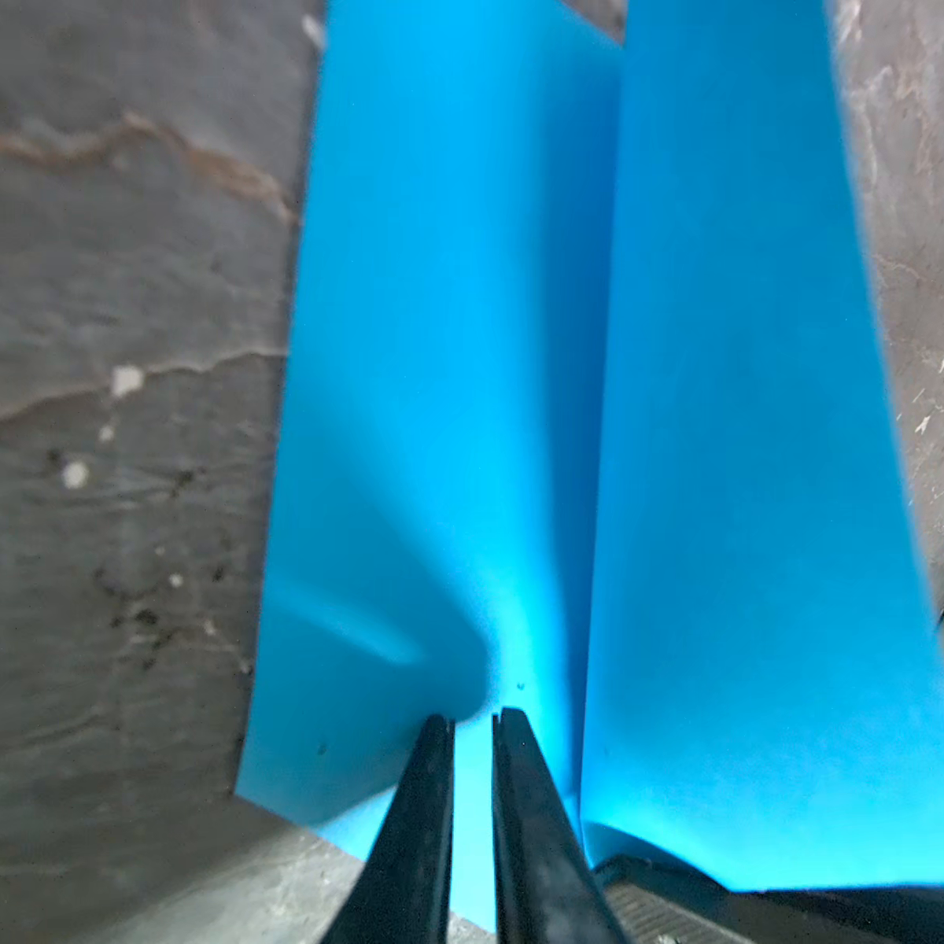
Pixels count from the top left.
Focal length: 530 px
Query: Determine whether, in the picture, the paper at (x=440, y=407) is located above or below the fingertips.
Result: above
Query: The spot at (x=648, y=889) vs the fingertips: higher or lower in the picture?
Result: lower
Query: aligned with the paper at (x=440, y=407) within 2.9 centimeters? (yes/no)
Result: no
